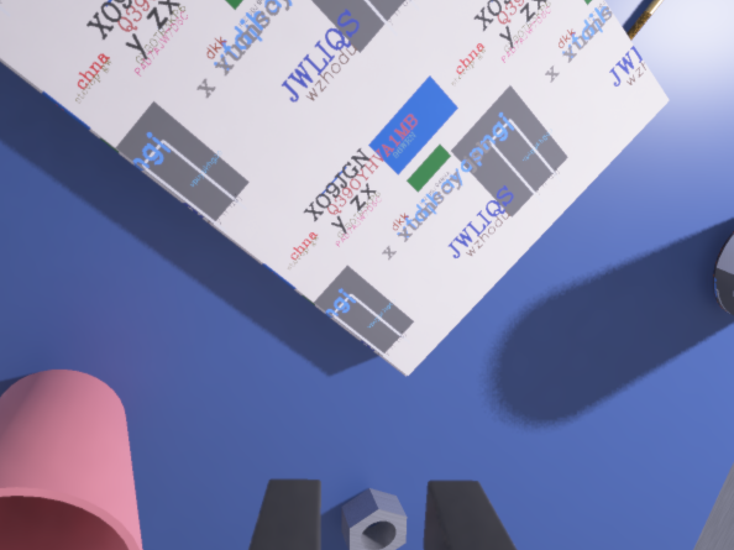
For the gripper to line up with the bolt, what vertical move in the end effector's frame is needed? 11.6 cm up
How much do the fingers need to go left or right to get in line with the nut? 2.0 cm to the right
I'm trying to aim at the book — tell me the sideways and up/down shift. 0.1 cm to the left and 6.9 cm up
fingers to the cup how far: roughly 12.8 cm
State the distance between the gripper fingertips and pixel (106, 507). roughly 11.1 cm
